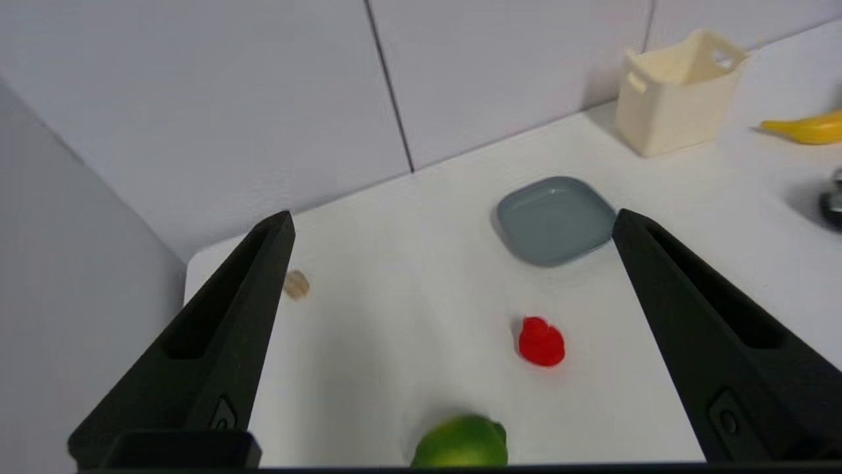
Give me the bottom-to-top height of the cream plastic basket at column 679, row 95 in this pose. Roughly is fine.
11cm

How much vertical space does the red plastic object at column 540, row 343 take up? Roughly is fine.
3cm

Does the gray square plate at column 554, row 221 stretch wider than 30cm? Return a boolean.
false

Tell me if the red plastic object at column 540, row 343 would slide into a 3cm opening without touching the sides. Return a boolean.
false

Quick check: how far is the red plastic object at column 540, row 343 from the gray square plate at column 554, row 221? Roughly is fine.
19cm

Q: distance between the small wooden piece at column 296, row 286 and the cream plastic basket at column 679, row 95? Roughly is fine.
55cm

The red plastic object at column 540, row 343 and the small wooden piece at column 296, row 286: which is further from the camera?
the small wooden piece

